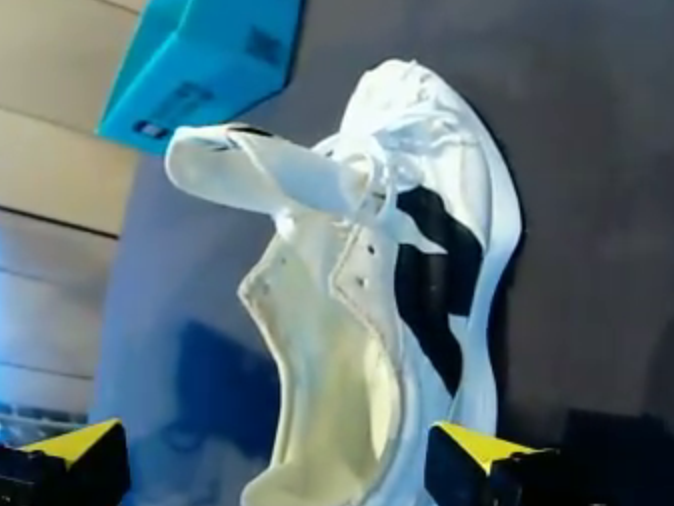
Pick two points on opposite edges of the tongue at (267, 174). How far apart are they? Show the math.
Physical size ≈ 8.3 cm
Edges: (168, 146), (358, 200)
Size in pixels = sqrt((358 - 168)^2 + (200 - 146)^2) = 198 px
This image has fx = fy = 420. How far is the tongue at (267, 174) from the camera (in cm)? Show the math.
Distance = focal length * physical size / size in pixels = 420 * 8.3 / 198 = 17.6 cm
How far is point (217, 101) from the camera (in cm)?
50.0
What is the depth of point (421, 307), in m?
0.17
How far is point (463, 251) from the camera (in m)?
0.19
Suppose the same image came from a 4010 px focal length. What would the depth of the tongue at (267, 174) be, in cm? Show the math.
Distance = focal length * physical size / size in pixels = 4010 * 8.3 / 198 = 168.1 cm
